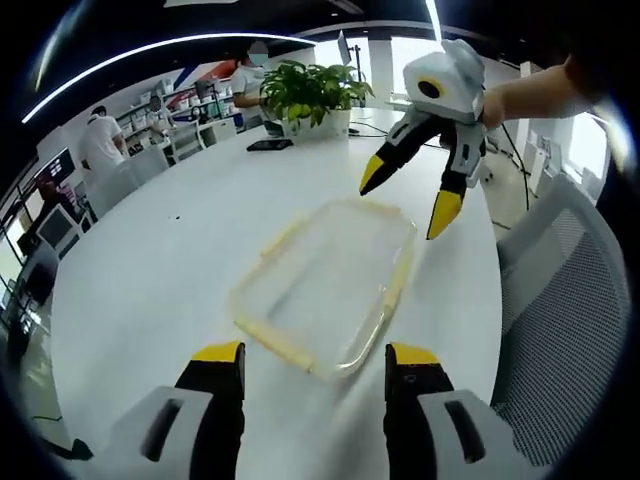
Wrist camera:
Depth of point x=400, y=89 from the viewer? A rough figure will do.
About 374 cm

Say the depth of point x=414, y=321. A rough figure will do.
About 19 cm

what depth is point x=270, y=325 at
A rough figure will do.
About 20 cm

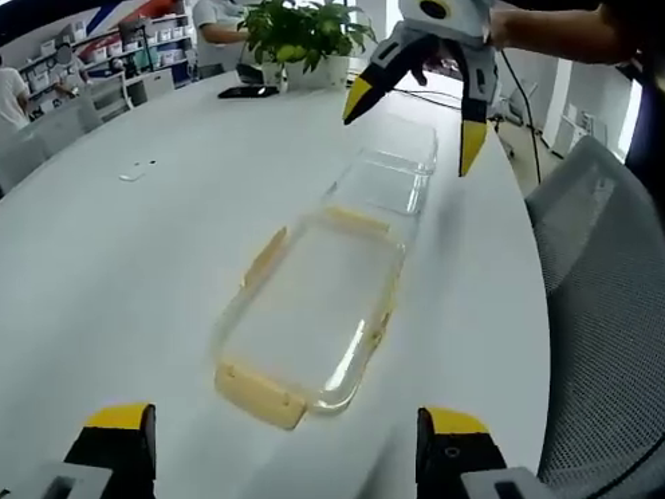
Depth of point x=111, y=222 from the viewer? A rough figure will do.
About 28 cm

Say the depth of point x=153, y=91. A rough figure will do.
About 236 cm

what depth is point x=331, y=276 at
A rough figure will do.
About 24 cm

